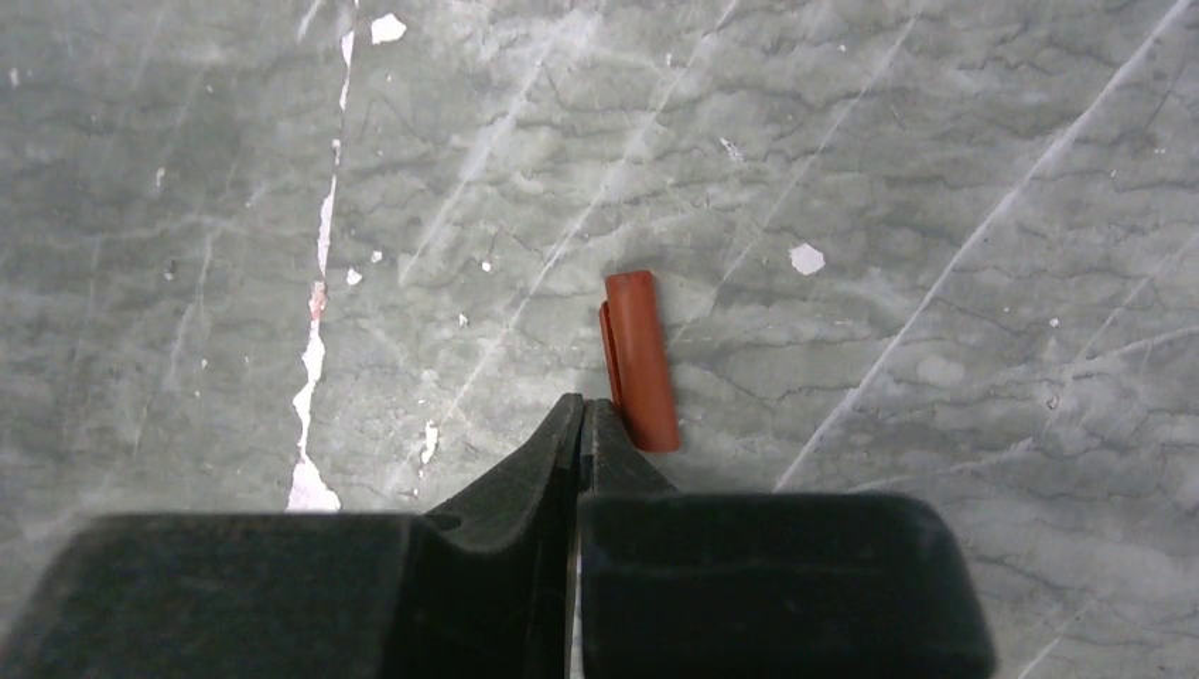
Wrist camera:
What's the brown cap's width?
1.4 centimeters
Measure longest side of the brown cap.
4.3 centimeters
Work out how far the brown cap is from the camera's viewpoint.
14.0 centimeters
